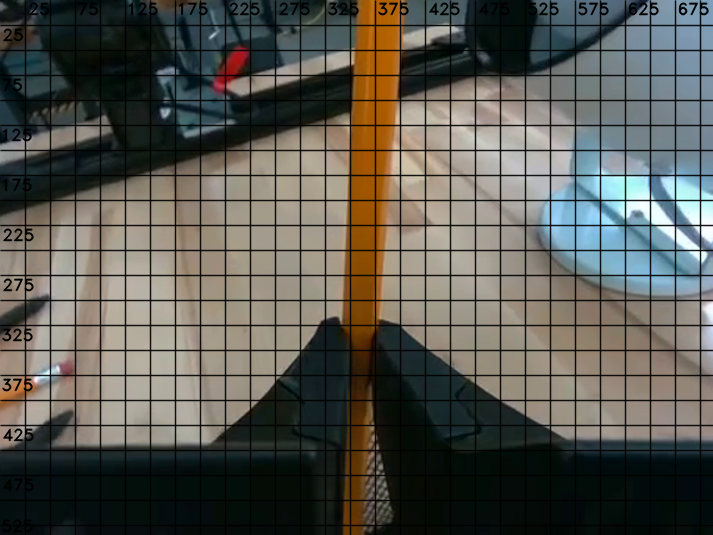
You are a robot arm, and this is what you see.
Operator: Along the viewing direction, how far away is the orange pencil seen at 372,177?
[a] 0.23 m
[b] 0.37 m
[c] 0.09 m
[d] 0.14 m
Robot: c
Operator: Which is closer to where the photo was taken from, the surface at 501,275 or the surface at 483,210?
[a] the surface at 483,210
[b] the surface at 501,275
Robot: b
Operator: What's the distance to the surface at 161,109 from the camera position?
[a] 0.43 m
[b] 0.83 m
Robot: a
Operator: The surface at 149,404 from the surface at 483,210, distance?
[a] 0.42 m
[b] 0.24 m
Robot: b
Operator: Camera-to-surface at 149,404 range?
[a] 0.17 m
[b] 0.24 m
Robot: b
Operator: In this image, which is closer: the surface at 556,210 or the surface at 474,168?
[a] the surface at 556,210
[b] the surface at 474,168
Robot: a
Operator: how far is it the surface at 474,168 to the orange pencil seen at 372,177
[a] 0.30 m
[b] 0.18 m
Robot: a
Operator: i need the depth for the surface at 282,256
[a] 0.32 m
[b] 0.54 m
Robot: a
